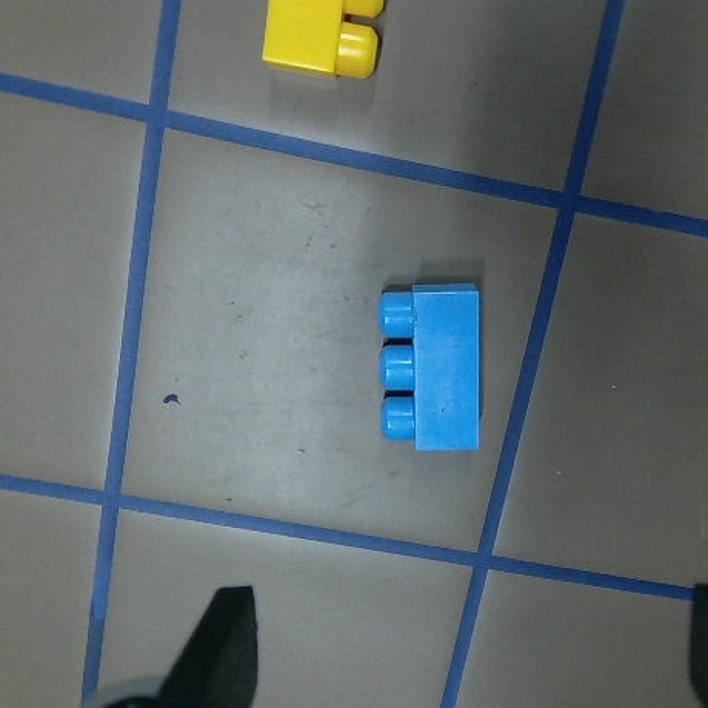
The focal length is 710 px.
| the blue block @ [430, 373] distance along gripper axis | 9.9 in |
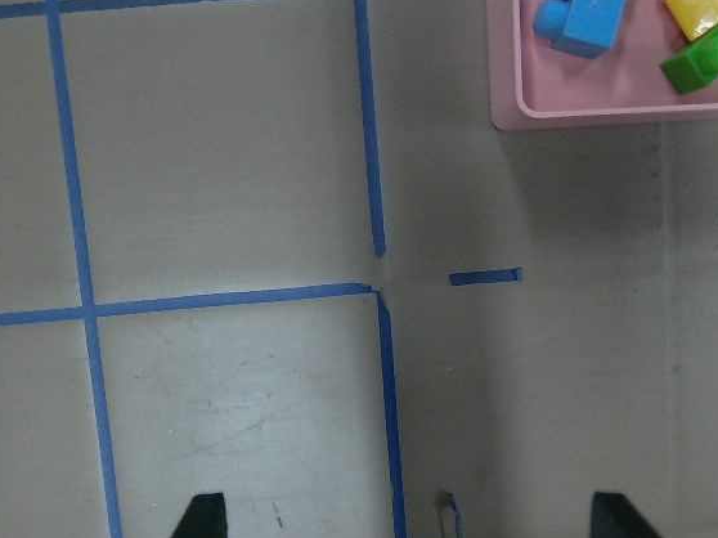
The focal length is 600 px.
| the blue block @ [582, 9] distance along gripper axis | 12.2 in |
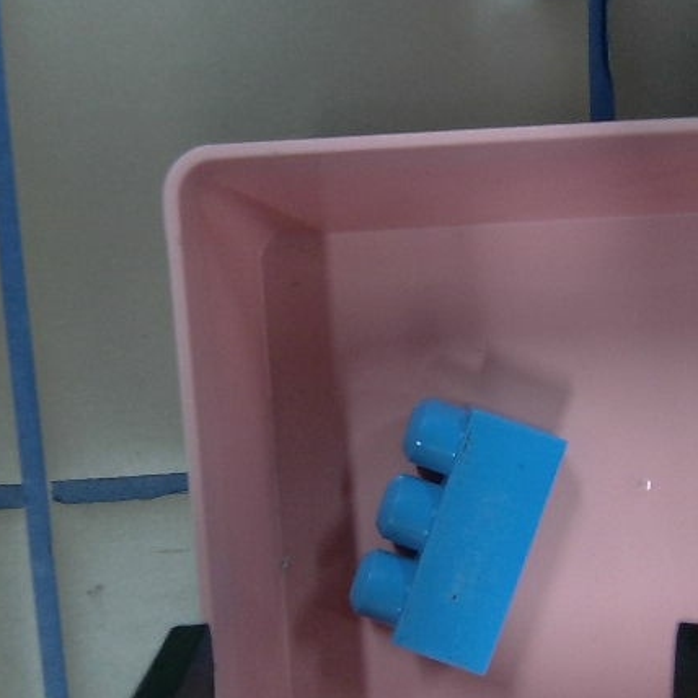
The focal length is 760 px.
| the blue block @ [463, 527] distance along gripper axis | 4.8 in |
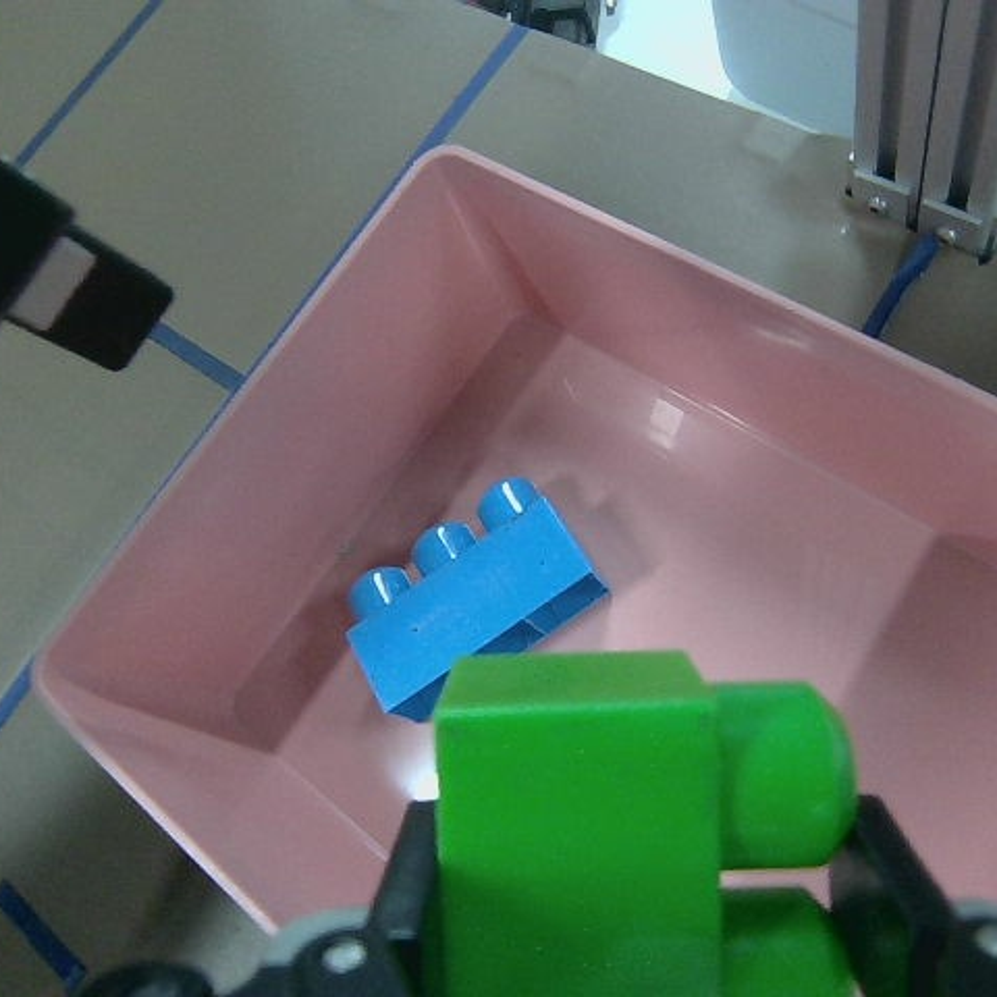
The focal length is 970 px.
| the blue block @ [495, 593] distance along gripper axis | 8.2 in |
